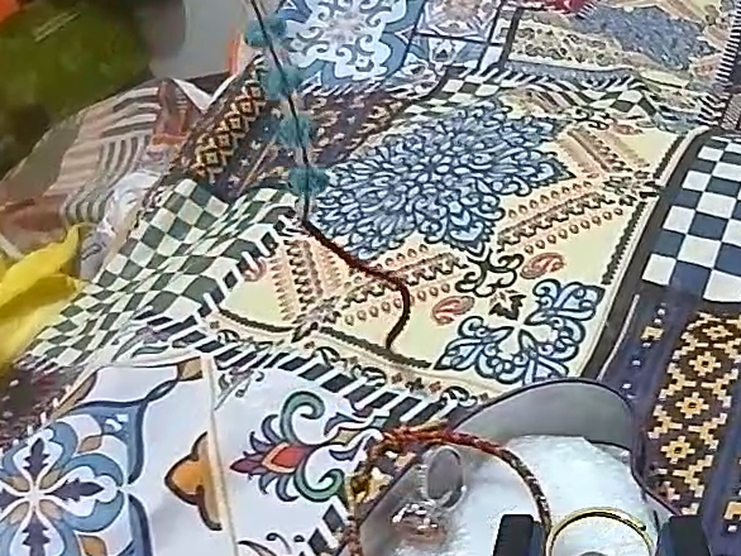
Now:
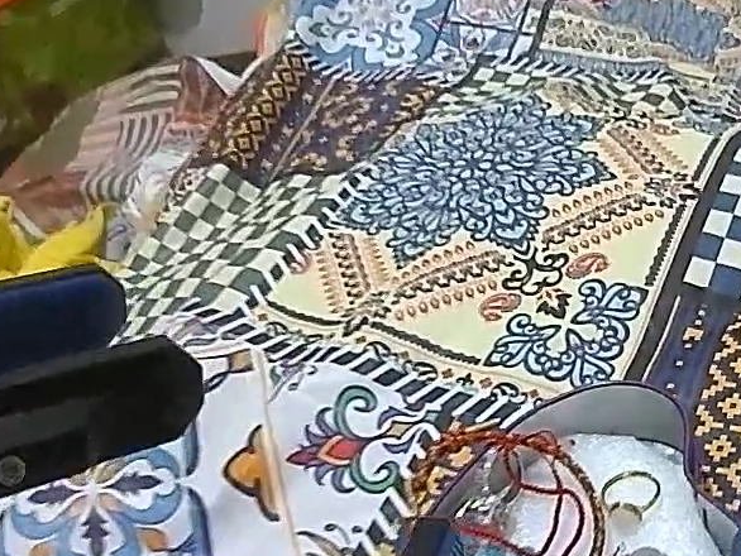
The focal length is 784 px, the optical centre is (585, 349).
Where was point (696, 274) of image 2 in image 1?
[655, 272]
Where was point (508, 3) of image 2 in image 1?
[478, 13]
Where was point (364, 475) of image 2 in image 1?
[309, 483]
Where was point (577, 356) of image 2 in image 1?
[530, 358]
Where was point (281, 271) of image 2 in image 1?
[234, 278]
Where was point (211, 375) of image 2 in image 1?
[160, 383]
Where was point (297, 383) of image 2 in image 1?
[245, 390]
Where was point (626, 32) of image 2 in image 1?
[597, 40]
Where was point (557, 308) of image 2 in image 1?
[510, 310]
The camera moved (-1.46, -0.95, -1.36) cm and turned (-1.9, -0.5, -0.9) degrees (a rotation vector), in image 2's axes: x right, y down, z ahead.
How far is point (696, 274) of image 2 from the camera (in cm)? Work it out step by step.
Match in image 1: (655, 272)
Lens distortion: small
Corrected for the turn = (655, 272) rotated by (1.9, 0.5, 0.9) degrees = (664, 247)
Parallax in x = 664 - 696 = -32 px
Pixels from centre = 664 - 585 = 79 px
Depth = (focal length * move right - pixels from centre * move ahead) / parallax = (784 * (-1.46) - 79 * (-1.36)) / (-32) = (-1144.64 - (-107.44)) / (-32) = -1037.2 / (-32) = 32.4 cm
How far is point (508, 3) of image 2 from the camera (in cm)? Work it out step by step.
Match in image 1: (478, 13)
Lens distortion: too large to triangulate
Estimated depth: about 58.7 cm
